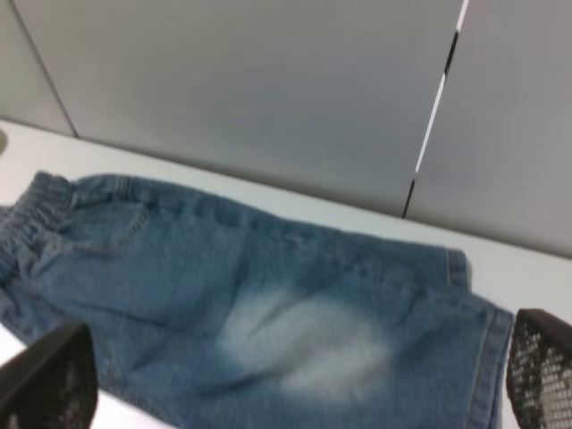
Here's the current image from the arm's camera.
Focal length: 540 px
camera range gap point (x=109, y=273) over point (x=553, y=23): 176mm
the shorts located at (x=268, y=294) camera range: 538mm
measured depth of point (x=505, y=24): 385mm
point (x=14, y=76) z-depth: 619mm
